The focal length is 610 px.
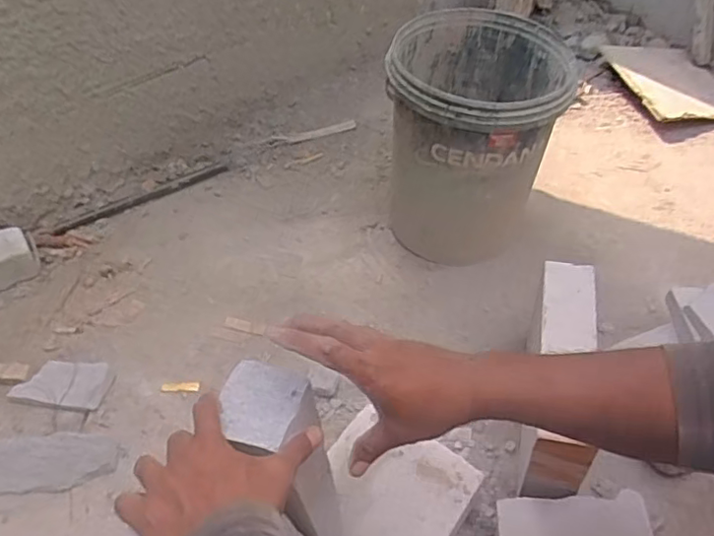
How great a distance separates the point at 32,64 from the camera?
1.109m

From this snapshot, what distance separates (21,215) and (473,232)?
0.882 meters

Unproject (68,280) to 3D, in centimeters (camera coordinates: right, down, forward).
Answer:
(-54.4, 2.3, 116.8)

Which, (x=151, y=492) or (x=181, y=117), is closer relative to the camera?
(x=151, y=492)

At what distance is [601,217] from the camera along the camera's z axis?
1300 millimetres

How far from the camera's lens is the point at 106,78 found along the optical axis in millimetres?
1215

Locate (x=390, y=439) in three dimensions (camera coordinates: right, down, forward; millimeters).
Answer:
(28, 142, 498)

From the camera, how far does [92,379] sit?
993 mm

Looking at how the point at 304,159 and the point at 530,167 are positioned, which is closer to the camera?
the point at 530,167

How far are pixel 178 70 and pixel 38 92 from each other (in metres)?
0.291

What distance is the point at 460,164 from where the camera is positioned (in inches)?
39.44

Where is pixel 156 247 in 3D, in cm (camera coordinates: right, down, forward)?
(-40.4, -4.0, 123.8)

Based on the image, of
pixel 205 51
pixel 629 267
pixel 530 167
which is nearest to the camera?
pixel 530 167

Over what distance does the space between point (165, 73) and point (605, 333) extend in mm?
1030

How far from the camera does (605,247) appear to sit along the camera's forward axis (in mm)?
1233

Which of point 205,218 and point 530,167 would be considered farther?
point 205,218

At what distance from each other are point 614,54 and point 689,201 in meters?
0.587

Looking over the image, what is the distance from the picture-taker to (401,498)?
0.800 meters

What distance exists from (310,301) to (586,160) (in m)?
0.784

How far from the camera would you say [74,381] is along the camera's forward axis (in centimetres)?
99.2

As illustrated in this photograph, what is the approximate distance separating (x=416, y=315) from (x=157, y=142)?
70.2 cm

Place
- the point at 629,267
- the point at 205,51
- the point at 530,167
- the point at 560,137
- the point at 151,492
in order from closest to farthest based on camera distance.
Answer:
the point at 151,492, the point at 530,167, the point at 629,267, the point at 205,51, the point at 560,137

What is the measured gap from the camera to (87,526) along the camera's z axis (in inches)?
34.06
